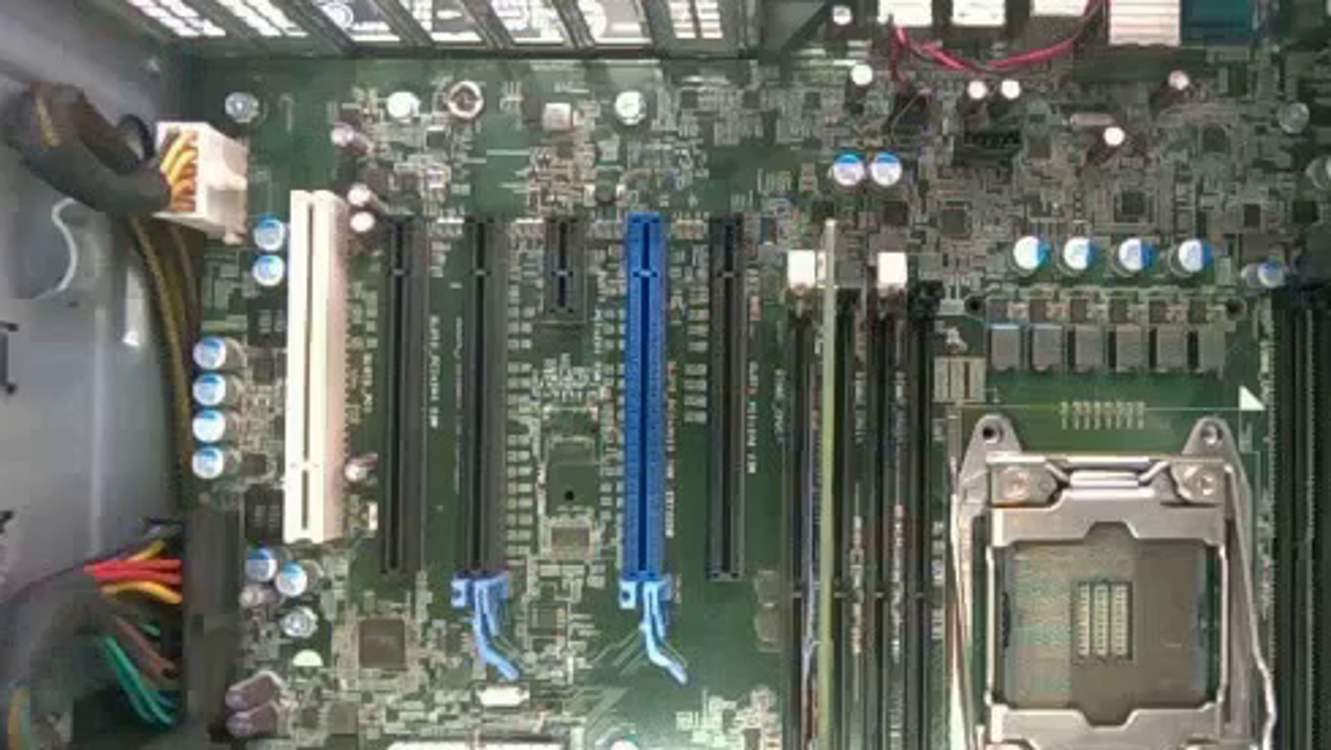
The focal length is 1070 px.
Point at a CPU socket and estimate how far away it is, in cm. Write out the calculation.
Position in the image: (1109, 669)
Opposite edges: (949, 618), (1256, 618)
Apparent size = 1256 - 949 = 307 px
Actual size ≈ 7.9 cm
Distance from the camera = focal length * actual size / apparent size = 1070 * 7.9 / 307 = 27.5 cm
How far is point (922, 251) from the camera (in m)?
0.274
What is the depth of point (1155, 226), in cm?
27.6
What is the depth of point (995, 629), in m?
0.269
